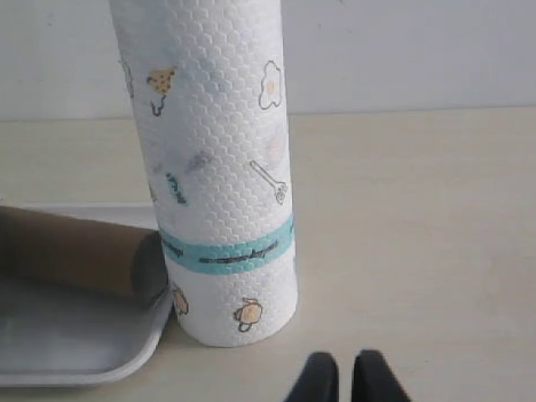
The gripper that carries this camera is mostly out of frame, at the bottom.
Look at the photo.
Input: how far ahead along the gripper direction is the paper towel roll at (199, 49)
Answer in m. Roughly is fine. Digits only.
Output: 0.18
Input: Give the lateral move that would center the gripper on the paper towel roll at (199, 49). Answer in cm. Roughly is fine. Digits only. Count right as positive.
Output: -7
